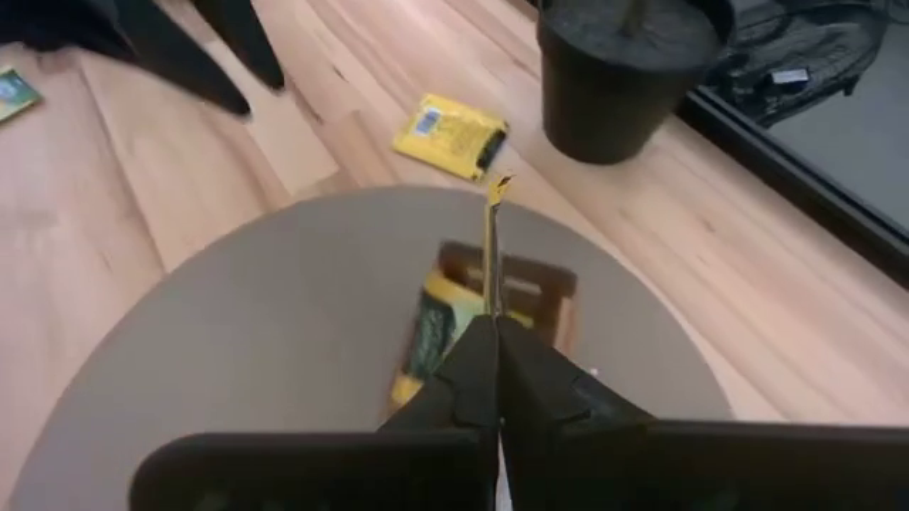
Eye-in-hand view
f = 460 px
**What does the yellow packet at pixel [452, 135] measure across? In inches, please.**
2.9

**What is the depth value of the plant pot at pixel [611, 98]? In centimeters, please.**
28.0

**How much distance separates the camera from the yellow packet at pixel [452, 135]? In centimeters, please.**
35.3

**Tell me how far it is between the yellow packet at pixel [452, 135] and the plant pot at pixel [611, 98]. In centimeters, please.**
12.1

